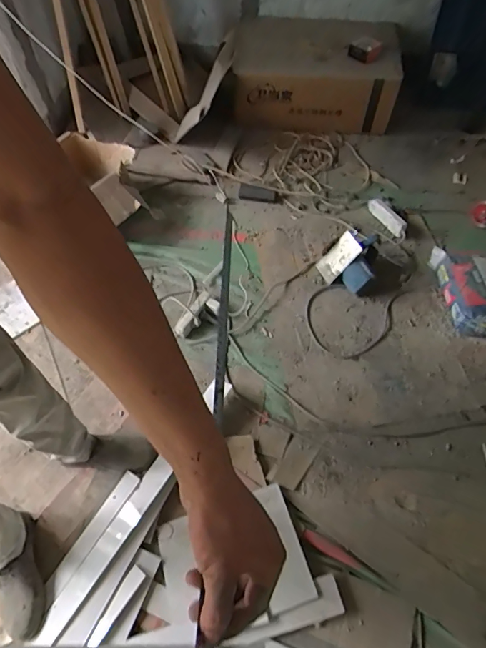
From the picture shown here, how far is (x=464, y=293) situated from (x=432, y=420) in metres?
0.463

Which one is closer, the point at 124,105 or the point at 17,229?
the point at 17,229

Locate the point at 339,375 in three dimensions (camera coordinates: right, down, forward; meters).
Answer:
(0.304, 0.160, 1.306)

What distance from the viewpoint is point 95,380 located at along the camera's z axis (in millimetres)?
1296

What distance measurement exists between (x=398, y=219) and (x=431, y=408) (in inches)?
30.98

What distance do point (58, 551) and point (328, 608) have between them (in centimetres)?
65.9

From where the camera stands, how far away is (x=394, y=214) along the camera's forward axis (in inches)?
66.57

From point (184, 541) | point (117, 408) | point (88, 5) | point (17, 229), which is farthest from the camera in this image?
point (88, 5)

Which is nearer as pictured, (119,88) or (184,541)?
(184,541)

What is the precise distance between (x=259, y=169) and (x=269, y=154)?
89mm

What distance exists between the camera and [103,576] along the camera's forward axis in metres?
0.967

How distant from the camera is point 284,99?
1.857m

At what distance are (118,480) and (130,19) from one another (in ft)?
6.102

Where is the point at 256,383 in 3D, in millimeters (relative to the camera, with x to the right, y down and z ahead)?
(44, 184, 1300)

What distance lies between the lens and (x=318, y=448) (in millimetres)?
1185

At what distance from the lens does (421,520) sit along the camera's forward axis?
108.3cm

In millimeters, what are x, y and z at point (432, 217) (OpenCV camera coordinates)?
(836, -472, 1841)

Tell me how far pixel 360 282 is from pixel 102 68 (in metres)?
1.520

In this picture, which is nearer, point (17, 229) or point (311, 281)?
point (17, 229)

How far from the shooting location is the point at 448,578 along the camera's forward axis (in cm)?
100.3

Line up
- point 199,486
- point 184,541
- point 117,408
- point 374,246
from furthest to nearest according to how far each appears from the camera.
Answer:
point 374,246
point 117,408
point 184,541
point 199,486

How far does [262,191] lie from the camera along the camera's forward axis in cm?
176.5

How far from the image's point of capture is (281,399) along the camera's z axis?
4.168 feet
